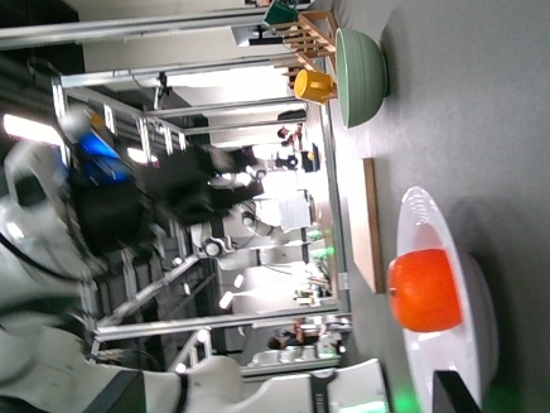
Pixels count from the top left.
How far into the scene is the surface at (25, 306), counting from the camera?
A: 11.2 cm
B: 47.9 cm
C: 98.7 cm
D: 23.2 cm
B
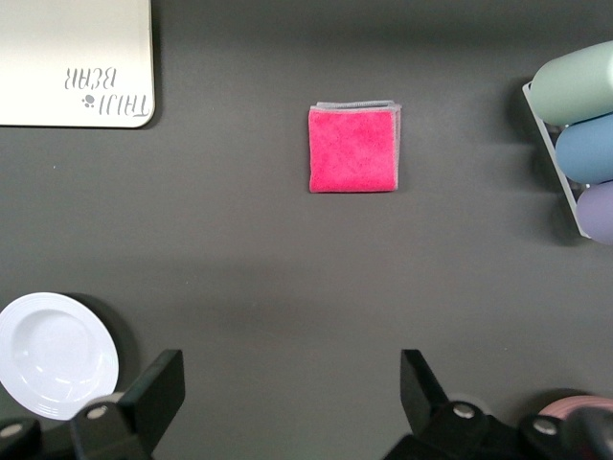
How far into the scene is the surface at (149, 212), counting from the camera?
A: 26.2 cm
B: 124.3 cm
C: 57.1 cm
C
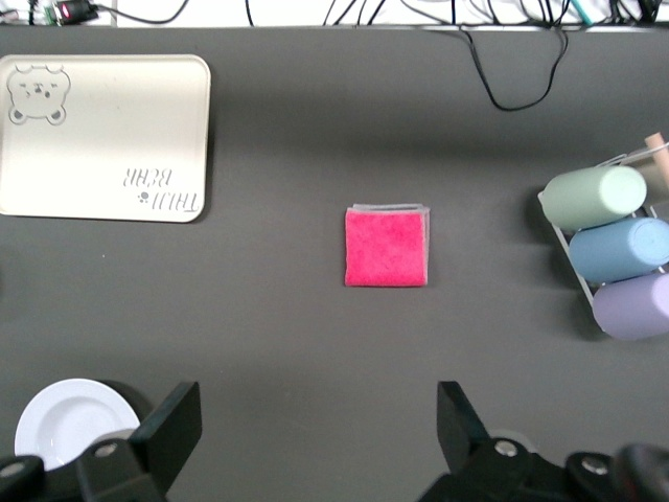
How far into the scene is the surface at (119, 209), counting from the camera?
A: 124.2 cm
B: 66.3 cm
B
